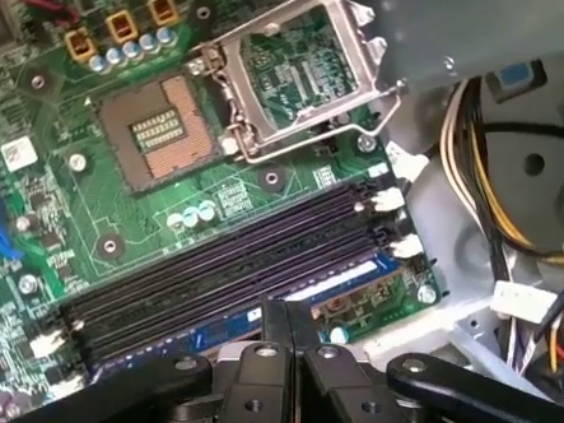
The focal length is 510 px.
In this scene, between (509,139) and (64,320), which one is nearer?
(64,320)

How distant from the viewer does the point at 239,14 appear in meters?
0.20

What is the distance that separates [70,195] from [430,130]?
160mm

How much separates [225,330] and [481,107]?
0.449 feet

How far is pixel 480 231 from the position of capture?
238 mm

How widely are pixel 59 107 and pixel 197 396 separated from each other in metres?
0.15

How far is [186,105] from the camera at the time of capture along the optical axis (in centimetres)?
20.5

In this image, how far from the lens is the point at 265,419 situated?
8.8 centimetres

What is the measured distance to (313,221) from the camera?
21.3 centimetres

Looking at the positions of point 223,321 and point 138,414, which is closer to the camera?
point 138,414

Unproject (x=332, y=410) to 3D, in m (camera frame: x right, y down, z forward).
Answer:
(0.009, 0.036, 0.095)

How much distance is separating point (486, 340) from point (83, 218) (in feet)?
0.62

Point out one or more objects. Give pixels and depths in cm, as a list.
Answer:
- processor socket (161, 130): 20.7 cm
- ram (332, 293): 19.7 cm

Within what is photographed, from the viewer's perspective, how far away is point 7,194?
20.5 centimetres

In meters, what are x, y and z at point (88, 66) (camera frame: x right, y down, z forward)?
(-0.081, -0.060, 0.201)

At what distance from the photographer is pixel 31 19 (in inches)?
7.70

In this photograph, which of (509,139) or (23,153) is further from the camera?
(509,139)

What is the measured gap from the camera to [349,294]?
0.22 m
